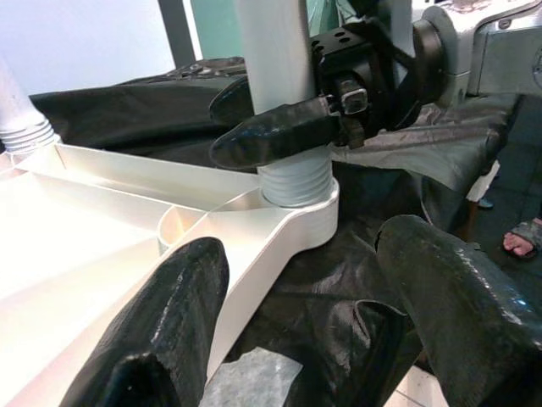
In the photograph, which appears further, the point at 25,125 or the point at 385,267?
the point at 25,125

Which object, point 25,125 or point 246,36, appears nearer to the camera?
point 246,36

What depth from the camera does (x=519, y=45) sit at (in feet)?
0.568

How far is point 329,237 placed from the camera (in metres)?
0.230

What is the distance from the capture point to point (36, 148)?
330 mm

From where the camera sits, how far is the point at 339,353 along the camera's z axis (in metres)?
0.164

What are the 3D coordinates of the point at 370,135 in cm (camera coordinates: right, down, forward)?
(5.7, -3.9, 19.8)

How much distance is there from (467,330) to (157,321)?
0.057 metres

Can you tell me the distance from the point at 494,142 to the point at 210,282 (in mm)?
348

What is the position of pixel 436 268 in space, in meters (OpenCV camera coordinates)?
(0.036, 0.014, 0.074)

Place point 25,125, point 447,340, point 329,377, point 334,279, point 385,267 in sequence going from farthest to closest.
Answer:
point 25,125 > point 334,279 > point 329,377 > point 385,267 > point 447,340

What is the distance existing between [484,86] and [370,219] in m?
0.106

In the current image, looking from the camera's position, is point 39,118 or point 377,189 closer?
point 377,189

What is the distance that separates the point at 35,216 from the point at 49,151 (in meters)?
0.082

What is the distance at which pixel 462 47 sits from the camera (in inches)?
6.98

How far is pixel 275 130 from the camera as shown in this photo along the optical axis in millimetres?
177

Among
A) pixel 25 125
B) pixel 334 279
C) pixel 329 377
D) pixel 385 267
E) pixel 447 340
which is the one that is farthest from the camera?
pixel 25 125

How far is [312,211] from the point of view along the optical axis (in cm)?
21.3

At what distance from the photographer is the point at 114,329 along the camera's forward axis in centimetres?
6.2

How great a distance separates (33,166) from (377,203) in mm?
310

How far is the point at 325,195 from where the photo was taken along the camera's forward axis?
0.717 ft

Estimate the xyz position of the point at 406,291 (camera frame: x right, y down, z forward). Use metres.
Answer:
(0.035, 0.023, 0.089)

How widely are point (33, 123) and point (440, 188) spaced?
37.9 centimetres
